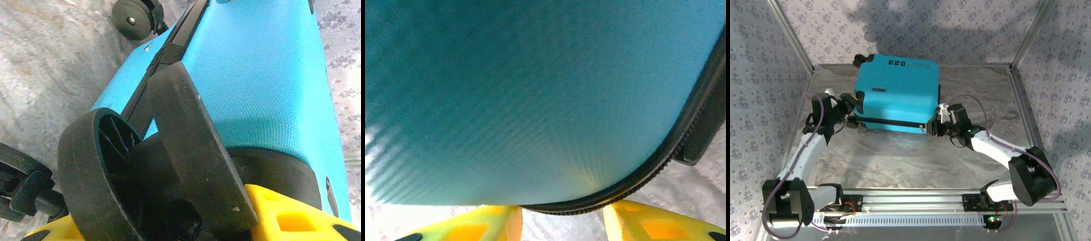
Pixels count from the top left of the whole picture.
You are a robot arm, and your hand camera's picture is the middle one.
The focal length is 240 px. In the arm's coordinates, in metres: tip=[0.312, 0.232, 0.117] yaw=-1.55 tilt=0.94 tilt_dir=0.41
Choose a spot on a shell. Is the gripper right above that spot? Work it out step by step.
Shell: at (537, 80)
Where the gripper would land: (565, 208)
Error right in the picture: about 0.025 m (measured parallel to the ground, though from here the point appears left of the landing spot)
Error up in the picture: about 0.018 m
Picture right, in the arm's axes = (cos(yaw), sin(yaw)) = (cos(-1.55), sin(-1.55)) = (0.021, -1.000)
Picture up, in the arm's axes = (-sin(yaw), cos(yaw)) = (1.000, 0.021)
Move = error right * picture right + error up * picture up = 0.025 * (0.021, -1.000) + 0.018 * (1.000, 0.021) = (0.019, -0.025) m
New position = tip + move = (0.312, 0.232) + (0.019, -0.025) = (0.331, 0.207) m
Distance to move = sqrt(0.019^2 + (-0.025)^2) = 0.031 m
Lined up (within 0.02 m)? 0.031 >= 0.02, so no
